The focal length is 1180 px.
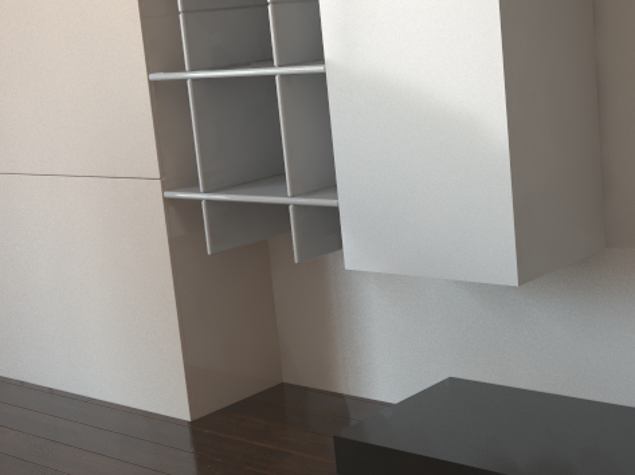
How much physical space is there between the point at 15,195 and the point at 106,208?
46 cm

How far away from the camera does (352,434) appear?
9.28ft

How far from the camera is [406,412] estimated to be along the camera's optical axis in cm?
294

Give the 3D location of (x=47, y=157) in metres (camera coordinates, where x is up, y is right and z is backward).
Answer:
(0.24, -0.81, -3.56)

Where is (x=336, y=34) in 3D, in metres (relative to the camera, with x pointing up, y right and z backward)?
(0.46, 0.04, -2.70)

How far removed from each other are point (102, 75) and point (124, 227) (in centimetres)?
43

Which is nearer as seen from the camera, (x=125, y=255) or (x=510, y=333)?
(x=510, y=333)

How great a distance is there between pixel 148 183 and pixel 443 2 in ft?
3.69

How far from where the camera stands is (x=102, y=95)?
332 centimetres

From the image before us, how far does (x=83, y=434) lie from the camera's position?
3349mm

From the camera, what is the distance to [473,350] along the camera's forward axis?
311 cm

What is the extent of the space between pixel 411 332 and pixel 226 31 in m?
0.96

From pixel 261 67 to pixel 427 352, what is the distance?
0.91 metres

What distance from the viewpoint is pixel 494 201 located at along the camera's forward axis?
8.21 ft

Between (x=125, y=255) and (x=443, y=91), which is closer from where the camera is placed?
(x=443, y=91)

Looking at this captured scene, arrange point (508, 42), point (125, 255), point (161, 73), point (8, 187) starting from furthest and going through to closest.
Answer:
1. point (8, 187)
2. point (125, 255)
3. point (161, 73)
4. point (508, 42)

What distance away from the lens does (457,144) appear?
2.54 meters

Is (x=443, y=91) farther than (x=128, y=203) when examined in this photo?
No

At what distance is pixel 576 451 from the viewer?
8.48 ft

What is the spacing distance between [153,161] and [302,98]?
536mm

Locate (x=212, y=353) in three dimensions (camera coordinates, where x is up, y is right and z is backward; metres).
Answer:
(-0.33, -0.30, -3.41)

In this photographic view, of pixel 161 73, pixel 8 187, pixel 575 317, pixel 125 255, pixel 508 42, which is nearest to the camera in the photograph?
pixel 508 42

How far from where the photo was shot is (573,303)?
287 cm
